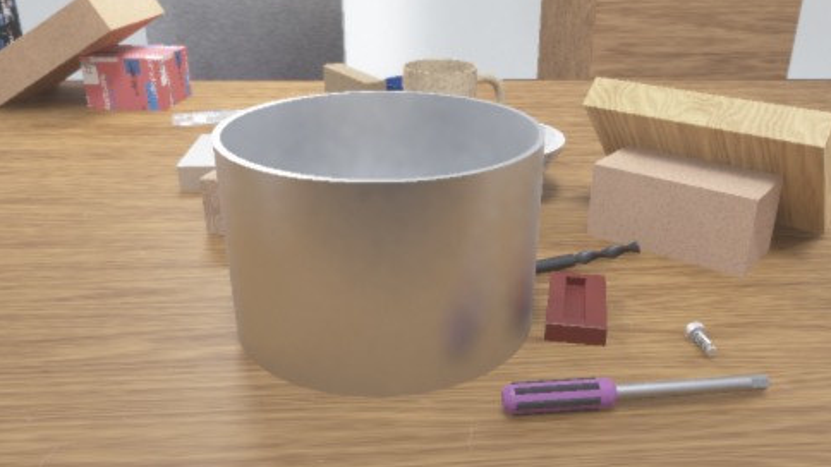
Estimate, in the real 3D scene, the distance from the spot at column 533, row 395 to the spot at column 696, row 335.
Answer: About 124mm
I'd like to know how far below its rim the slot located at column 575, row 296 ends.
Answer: About 6mm
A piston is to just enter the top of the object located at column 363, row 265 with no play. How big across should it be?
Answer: About 176mm
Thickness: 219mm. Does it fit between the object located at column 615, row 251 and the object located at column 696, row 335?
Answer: No
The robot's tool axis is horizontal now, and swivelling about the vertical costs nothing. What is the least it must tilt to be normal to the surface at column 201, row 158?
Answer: About 88°
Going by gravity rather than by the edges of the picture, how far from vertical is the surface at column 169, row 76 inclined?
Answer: About 1°
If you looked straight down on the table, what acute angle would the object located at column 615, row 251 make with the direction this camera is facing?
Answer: About 68°
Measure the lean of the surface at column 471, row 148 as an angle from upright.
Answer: About 0°
